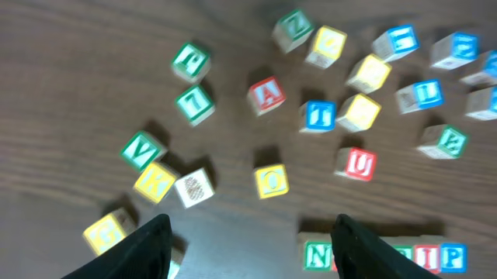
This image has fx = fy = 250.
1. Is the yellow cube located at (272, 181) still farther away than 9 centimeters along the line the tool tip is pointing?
yes
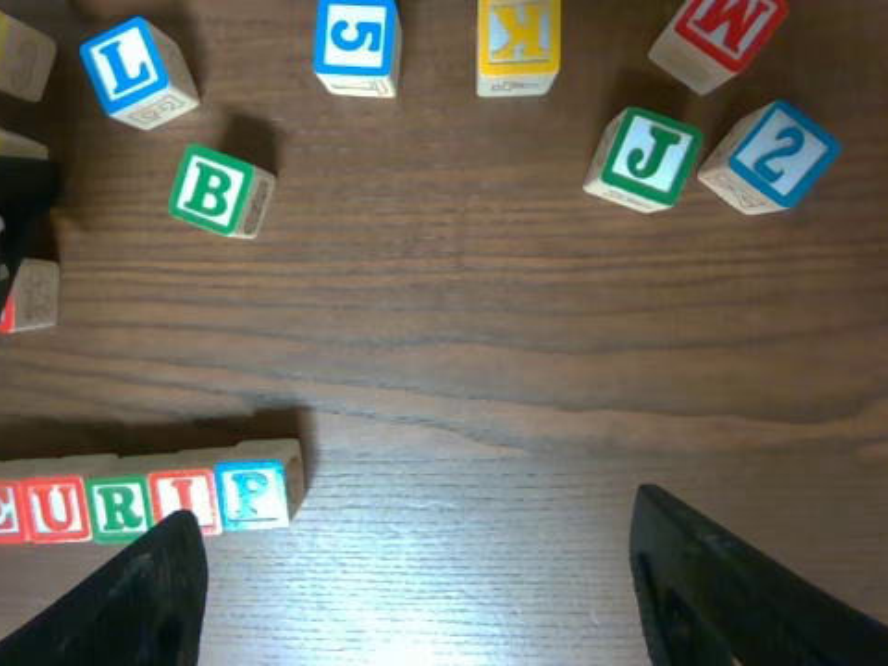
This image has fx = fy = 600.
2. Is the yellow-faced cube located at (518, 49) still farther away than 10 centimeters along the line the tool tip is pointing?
yes
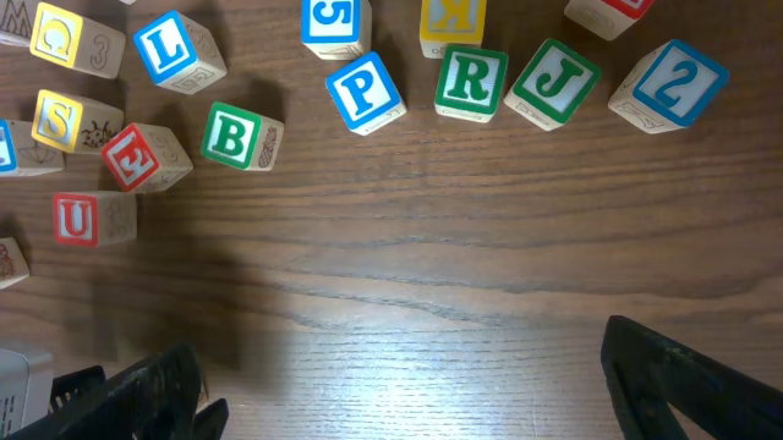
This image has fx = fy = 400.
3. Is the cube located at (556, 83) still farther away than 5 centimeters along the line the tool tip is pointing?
yes
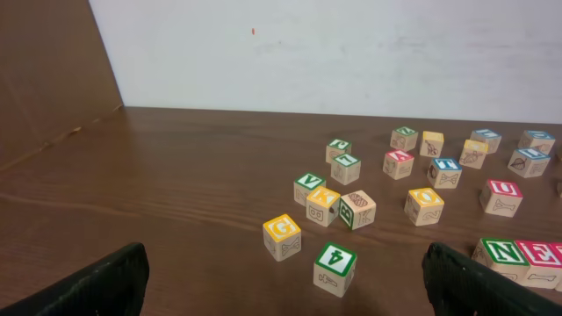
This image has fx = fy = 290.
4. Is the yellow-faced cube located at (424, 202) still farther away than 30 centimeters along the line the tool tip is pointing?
no
